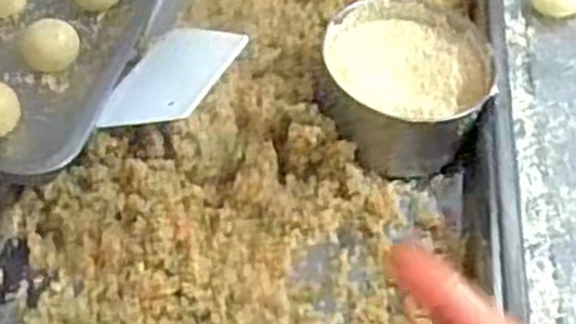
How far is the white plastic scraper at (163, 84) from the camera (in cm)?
68.7
